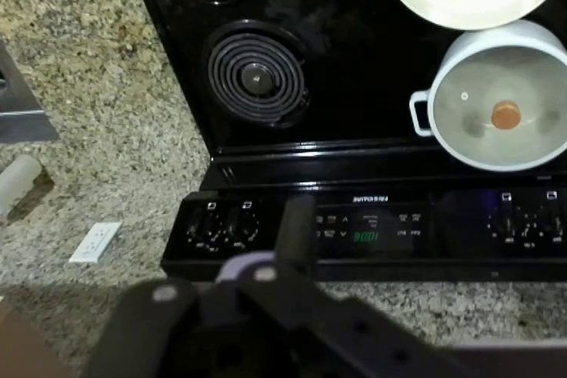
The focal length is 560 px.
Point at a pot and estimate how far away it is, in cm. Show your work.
Position in the image: (505, 97)
Endpoints: (465, 163), (556, 38)
Apparent size = √((556 − 465)² + (163 − 38)²) = 155 px
Physical size ≈ 24.4 cm
Depth = focal length × physical size / apparent size = 560 × 24.4 / 155 = 88.2 cm
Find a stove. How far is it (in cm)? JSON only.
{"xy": [303, 55], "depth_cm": 102.3}
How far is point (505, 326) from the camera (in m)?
0.890
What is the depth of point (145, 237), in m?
1.185
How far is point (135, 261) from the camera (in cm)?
113.2
